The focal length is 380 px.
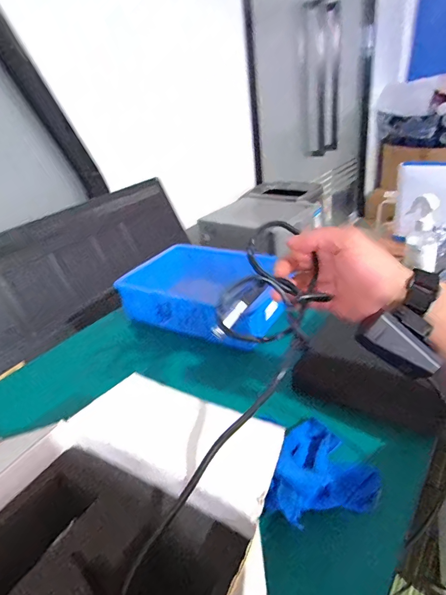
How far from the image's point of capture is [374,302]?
1.211 ft

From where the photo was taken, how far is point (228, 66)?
1.589 metres

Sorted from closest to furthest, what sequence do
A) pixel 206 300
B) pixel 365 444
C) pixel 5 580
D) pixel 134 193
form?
pixel 5 580 < pixel 365 444 < pixel 206 300 < pixel 134 193

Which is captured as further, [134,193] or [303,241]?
[134,193]

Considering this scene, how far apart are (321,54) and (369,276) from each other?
1.989 metres

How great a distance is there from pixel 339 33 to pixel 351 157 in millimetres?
724

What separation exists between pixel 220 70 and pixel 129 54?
0.453m

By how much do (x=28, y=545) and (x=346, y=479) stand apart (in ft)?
0.970

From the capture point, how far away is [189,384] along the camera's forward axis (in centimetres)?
57.1

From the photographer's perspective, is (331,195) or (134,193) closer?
(134,193)

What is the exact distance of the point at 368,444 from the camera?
438 millimetres

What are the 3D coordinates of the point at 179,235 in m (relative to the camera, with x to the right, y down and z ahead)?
(-0.150, -0.215, 1.311)

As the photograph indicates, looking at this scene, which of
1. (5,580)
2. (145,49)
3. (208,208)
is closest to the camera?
(5,580)

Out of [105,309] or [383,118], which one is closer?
[105,309]

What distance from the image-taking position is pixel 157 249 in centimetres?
122.1

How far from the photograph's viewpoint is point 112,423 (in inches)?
13.98

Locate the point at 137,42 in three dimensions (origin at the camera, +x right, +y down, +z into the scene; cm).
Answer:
(-37.7, -113.1, 168.8)

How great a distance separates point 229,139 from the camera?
179.2cm

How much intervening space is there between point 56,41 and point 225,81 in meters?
0.790

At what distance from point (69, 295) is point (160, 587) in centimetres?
84.4

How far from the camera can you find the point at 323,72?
1944 millimetres

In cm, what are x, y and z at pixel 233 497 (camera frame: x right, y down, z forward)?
(0.7, 14.5, 27.5)

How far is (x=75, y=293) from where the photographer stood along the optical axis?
100.3 centimetres
